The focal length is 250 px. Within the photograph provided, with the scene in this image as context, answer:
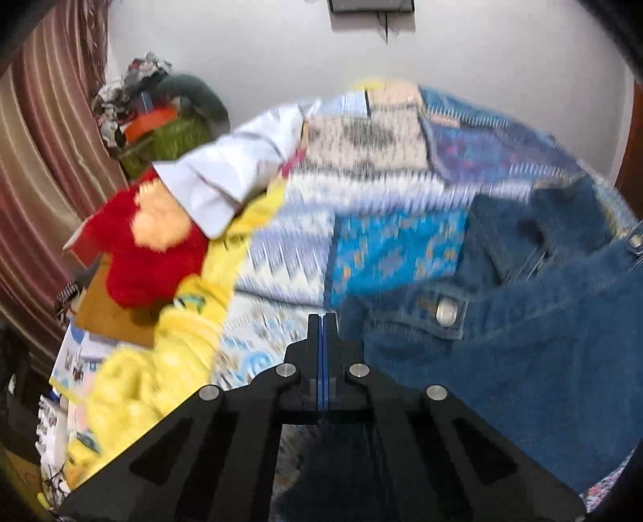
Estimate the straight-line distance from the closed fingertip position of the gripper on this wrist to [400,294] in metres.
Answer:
0.071

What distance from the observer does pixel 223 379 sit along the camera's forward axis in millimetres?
145

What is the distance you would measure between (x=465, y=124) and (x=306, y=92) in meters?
1.008

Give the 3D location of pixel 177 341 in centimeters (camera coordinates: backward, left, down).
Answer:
(-17.3, 12.2, 7.0)

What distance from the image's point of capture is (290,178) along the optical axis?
1.156 ft

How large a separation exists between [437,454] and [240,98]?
1585mm

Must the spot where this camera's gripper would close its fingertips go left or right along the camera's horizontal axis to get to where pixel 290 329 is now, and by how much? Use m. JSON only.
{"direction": "left", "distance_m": 0.025}

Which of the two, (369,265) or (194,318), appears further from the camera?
(369,265)

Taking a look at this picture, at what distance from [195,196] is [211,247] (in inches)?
3.68

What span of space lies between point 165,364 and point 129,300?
0.173 metres

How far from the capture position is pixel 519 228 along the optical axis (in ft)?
0.617

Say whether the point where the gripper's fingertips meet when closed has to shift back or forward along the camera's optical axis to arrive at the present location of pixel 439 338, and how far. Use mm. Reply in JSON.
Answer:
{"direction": "forward", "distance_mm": 23}

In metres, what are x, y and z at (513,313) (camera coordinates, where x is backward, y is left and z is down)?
(-0.164, -0.167, 0.049)

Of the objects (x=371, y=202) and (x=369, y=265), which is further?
(x=371, y=202)

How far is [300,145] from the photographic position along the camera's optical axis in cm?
48.4

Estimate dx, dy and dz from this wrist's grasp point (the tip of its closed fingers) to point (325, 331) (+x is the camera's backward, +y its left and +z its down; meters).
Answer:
(0.021, -0.002, -0.001)

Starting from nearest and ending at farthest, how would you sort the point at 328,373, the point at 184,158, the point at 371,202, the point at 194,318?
the point at 328,373, the point at 194,318, the point at 371,202, the point at 184,158

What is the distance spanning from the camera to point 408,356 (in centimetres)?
15.8

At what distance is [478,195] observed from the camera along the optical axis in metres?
0.211

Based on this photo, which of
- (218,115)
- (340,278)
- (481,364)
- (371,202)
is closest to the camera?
(481,364)

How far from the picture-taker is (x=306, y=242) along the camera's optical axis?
0.819ft

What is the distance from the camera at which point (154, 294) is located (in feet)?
0.910

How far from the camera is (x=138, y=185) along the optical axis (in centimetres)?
34.5

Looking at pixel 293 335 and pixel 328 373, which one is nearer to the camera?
pixel 328 373

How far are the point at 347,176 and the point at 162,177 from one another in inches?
12.09

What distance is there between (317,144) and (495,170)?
31.3cm

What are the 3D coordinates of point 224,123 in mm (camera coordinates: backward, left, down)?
(-1295, 609, -840)
